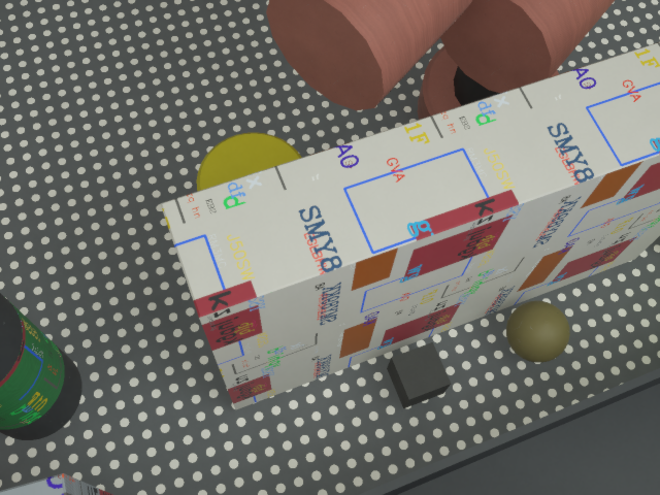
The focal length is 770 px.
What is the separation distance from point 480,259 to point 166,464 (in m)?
0.23

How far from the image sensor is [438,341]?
0.52 m

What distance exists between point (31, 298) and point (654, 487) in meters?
0.42

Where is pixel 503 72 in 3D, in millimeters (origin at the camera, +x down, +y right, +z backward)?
(-106, 105, -467)

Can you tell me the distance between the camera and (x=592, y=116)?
1.178 feet

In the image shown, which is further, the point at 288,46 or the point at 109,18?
the point at 109,18

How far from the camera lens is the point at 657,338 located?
1.709 ft

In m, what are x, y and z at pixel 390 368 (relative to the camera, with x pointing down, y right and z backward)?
(0.078, 0.039, -0.495)

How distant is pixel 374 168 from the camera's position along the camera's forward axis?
344mm

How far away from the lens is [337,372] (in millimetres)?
504

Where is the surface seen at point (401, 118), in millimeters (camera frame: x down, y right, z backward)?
(-98, 54, -582)

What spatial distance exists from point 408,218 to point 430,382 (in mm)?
172

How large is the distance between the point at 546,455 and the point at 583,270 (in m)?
0.12

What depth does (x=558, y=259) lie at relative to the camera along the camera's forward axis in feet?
1.50

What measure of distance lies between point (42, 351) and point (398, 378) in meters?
0.21

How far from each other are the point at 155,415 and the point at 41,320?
3.98 inches

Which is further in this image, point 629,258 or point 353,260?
point 629,258

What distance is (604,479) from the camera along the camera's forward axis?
48.1cm

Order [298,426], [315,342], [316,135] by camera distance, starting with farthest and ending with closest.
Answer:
[316,135] → [298,426] → [315,342]

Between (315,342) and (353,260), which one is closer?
(353,260)

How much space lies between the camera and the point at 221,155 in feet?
1.39

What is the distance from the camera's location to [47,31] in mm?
602

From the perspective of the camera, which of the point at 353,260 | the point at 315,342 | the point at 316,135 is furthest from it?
the point at 316,135
